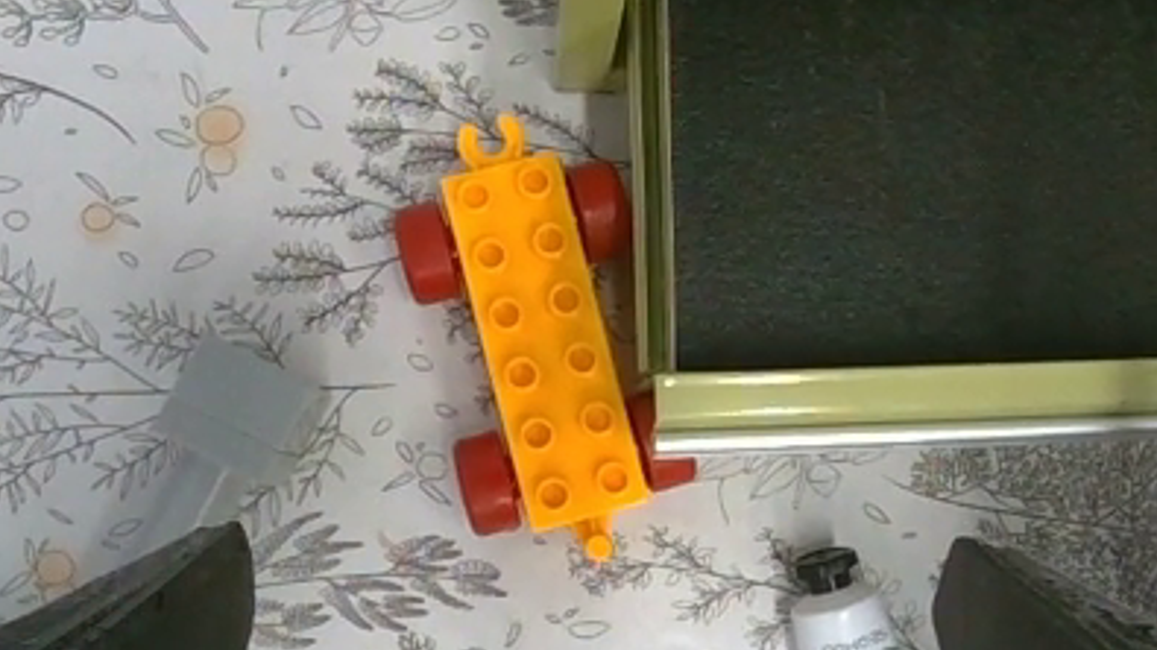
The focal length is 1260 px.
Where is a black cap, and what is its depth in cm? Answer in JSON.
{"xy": [830, 566], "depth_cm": 33.4}
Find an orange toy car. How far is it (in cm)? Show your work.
Location: (502, 244)
Opposite edges: (495, 152), (597, 561)
Apparent size = sqrt((597 - 495)^2 + (561 - 152)^2) = 422 px
True size: about 10.9 cm
Depth = focal length * true size / apparent size = 1260 * 10.9 / 422 = 32.5 cm
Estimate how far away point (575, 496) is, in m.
0.323
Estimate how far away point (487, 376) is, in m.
0.353
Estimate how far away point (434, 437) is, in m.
0.351
